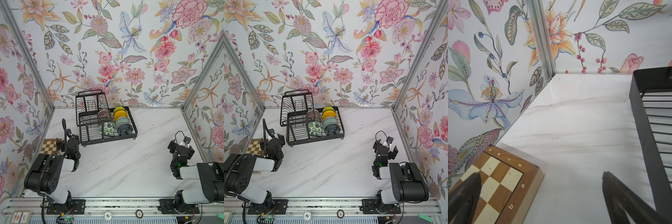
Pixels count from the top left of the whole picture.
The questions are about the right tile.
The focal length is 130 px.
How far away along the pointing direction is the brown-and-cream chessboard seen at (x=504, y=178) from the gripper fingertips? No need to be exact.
7 cm.
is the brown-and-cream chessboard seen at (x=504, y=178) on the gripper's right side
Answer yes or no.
No.
